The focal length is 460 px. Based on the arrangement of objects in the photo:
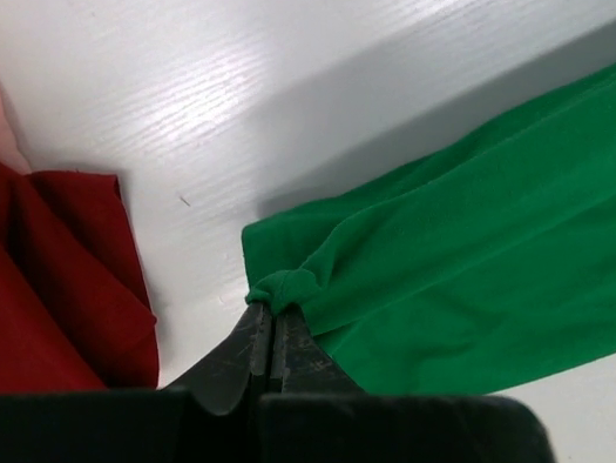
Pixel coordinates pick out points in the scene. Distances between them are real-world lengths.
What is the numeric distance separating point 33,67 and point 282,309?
0.570 ft

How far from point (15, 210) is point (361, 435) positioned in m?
0.21

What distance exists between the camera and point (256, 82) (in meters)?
0.21

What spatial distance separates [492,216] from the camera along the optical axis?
7.07 inches

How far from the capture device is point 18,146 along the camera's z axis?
221mm

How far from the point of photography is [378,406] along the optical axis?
32 millimetres

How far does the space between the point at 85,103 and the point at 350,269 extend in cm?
15.0

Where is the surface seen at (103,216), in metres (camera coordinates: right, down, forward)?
(-0.101, -0.007, 0.224)

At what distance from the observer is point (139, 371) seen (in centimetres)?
23.9

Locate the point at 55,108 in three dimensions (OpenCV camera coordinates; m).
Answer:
(-0.120, -0.058, 0.216)

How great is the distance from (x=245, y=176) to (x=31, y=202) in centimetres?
9.8

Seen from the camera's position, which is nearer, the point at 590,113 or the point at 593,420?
the point at 590,113

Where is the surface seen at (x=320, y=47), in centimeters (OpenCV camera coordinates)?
(0.6, -8.3, 21.1)

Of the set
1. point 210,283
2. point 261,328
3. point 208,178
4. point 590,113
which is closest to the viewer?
point 261,328

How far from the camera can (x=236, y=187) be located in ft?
0.76

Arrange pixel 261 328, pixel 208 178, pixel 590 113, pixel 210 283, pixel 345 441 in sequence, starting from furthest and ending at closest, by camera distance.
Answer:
pixel 210 283 → pixel 208 178 → pixel 590 113 → pixel 261 328 → pixel 345 441

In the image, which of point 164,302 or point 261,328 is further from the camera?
point 164,302

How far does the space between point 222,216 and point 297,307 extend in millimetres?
121

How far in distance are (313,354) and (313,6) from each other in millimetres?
167

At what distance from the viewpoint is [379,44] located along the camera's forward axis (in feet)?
0.69

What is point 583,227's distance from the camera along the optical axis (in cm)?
24.5

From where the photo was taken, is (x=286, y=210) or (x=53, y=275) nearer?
(x=53, y=275)

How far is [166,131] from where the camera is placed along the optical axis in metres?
0.22
